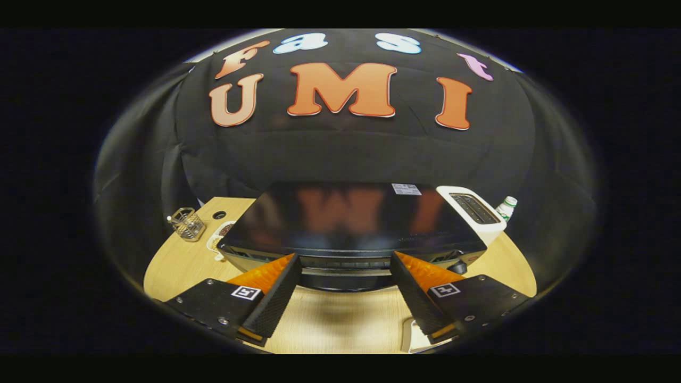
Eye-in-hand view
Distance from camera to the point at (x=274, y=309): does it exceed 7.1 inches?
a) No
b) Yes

a)

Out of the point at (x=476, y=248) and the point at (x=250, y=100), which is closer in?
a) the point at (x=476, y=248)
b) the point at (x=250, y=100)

a)

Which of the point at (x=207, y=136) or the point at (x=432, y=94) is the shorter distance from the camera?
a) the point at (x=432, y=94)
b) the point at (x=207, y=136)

a)

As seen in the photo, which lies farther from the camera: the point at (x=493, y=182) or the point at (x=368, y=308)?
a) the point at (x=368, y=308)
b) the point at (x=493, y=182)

b)

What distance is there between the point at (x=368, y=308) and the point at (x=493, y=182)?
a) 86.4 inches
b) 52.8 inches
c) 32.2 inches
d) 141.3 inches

c)

